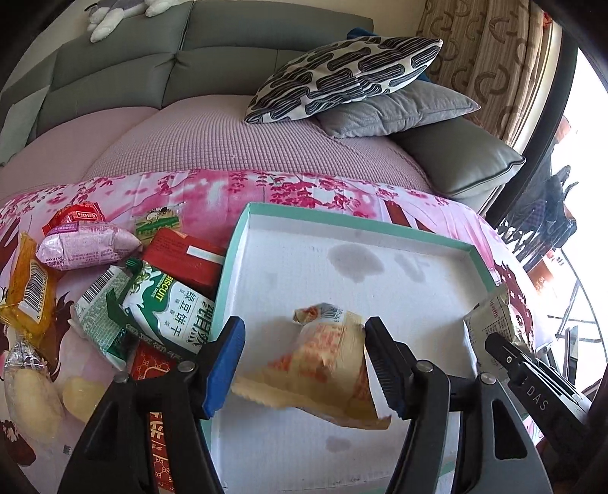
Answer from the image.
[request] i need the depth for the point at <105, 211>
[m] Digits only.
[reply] 0.199
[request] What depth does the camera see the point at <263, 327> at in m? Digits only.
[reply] 0.164
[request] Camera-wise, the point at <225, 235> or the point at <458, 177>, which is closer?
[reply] point at <225, 235>
